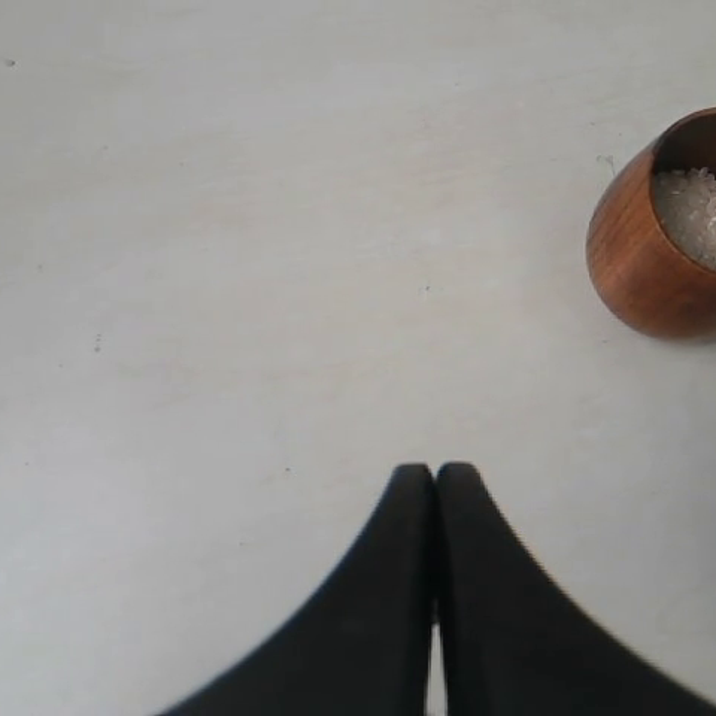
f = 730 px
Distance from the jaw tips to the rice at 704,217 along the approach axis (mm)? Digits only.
185
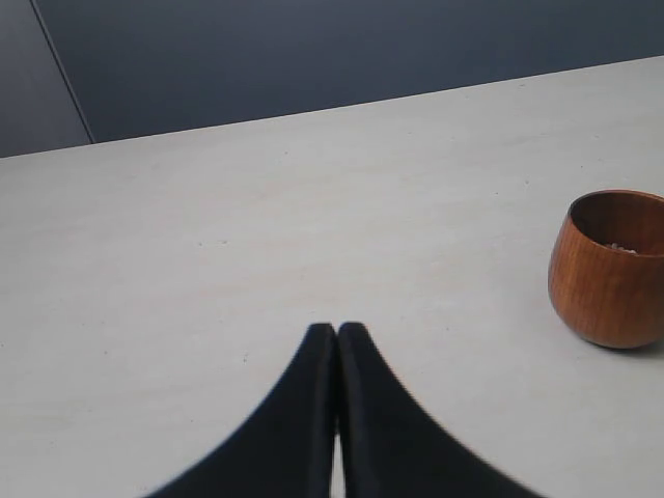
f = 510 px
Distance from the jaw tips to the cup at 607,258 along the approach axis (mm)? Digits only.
148
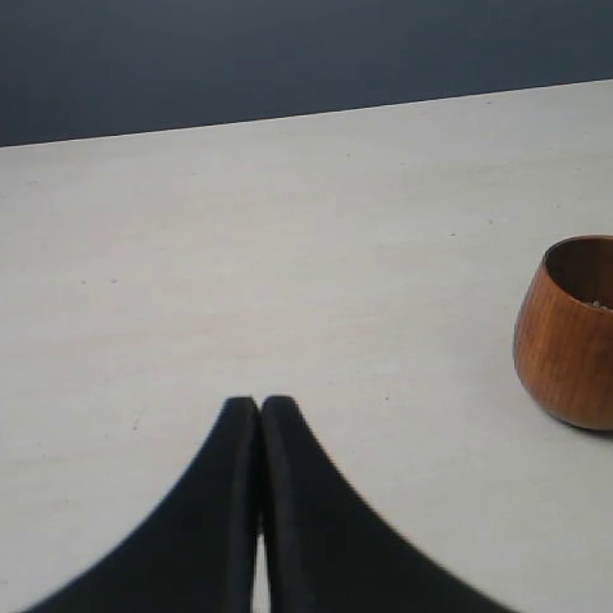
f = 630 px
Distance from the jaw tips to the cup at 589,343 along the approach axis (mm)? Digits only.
147
